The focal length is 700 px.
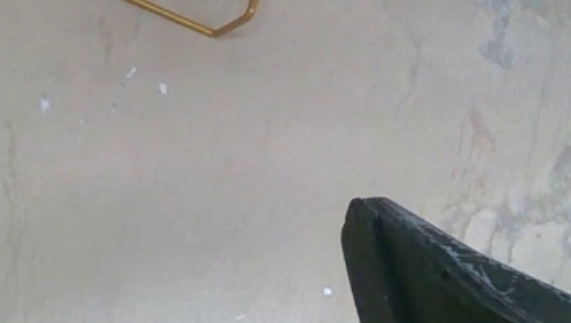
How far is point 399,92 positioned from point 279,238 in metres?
0.136

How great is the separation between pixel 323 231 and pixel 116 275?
0.138m

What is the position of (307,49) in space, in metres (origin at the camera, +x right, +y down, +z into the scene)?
(0.013, -0.074, 0.459)

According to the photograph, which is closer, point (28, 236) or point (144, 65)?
point (28, 236)

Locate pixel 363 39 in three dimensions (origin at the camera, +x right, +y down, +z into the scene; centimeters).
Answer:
(5.2, -8.4, 48.1)

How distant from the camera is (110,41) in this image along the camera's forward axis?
39.1 centimetres

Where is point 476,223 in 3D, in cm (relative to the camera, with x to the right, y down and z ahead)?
(13.2, 4.2, 51.9)

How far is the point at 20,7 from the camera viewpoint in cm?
36.6

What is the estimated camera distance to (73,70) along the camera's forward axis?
379 mm

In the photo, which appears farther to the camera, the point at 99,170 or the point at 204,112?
the point at 204,112

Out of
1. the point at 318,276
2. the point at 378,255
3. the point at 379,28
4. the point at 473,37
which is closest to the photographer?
the point at 378,255

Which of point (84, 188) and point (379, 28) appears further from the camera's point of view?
point (379, 28)

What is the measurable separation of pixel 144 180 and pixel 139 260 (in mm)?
46

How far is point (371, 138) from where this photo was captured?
18.86 inches

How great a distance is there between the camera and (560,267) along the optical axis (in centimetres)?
55.6

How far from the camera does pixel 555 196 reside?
55.9cm

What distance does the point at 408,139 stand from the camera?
1.622 feet

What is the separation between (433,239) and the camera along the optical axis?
124 millimetres

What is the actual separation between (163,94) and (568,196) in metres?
0.333

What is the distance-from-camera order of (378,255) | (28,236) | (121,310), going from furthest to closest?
(121,310), (28,236), (378,255)

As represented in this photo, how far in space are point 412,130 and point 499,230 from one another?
10.1 cm

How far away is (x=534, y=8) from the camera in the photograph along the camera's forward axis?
0.565 metres

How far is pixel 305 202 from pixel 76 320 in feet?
0.521
